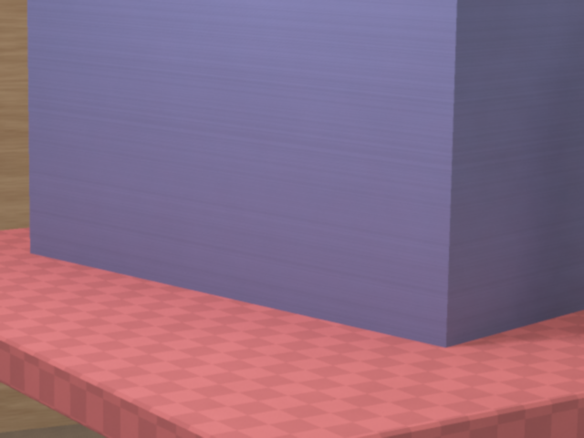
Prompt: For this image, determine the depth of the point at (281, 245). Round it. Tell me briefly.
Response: Estimated at 1.14 m.

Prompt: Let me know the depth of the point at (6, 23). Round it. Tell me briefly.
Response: Approximately 3.76 m.

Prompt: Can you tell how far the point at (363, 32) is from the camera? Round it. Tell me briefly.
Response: It's about 1.07 m away.

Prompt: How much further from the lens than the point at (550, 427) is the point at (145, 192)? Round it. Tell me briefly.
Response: Just about 0.28 m.

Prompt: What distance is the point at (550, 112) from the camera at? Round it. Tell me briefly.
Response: Looks like 1.11 m.

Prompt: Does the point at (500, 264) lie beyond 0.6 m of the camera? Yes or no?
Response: yes

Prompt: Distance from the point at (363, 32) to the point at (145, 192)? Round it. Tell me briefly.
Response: Around 0.23 m, point to point.

